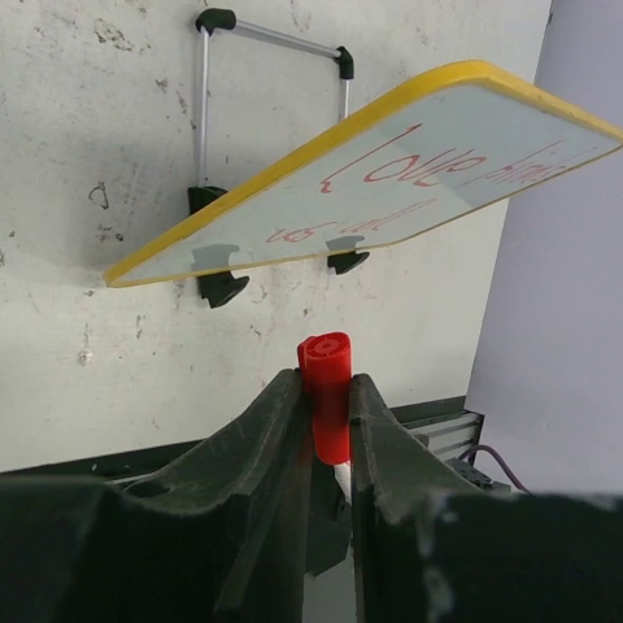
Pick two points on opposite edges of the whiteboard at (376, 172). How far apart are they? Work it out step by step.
Real size ≈ 21.7 cm
Edges: (110, 285), (554, 97)
Size in the image = √((554 − 110)² + (285 − 97)²) = 482 px
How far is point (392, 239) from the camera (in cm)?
48.0
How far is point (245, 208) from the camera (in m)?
0.223
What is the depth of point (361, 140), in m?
0.187
